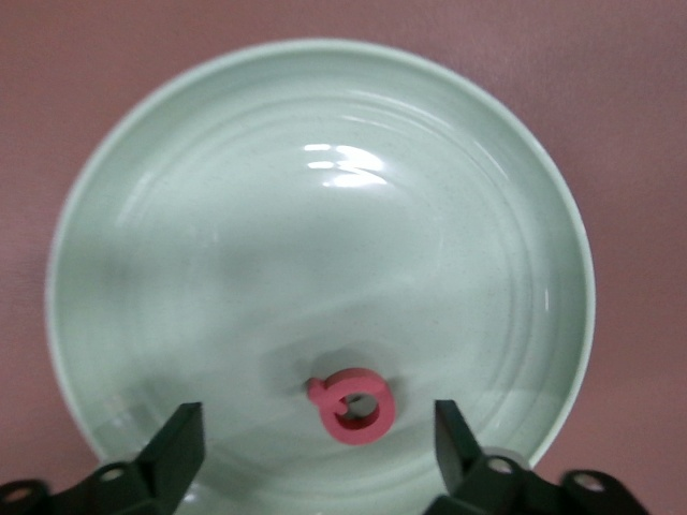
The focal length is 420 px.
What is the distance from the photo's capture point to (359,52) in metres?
0.13

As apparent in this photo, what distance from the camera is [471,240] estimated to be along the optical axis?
0.17 meters

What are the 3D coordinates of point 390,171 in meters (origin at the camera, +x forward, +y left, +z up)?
(0.160, -0.017, 0.034)

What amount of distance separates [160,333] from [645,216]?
0.20m

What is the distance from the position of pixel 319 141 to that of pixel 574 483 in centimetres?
13.1

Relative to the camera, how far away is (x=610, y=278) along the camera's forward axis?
0.17 m

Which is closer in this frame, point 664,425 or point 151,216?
point 151,216

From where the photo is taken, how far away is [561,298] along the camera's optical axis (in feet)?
0.51

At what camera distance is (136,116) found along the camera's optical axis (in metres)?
0.13

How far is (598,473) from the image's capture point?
0.10 metres

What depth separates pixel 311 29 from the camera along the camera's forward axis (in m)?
0.15

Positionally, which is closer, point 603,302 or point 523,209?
point 523,209

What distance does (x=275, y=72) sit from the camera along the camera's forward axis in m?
0.14

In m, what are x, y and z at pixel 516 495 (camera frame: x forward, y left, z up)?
(0.095, -0.040, -0.055)

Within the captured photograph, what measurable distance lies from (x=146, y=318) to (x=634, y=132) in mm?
209

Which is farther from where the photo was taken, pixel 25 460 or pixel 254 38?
pixel 25 460

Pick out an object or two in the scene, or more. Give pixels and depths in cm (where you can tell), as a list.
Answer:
- pink ring-shaped letter [353, 405]
- plate [215, 215]: 16.2 cm

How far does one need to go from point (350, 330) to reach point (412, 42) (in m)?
0.12
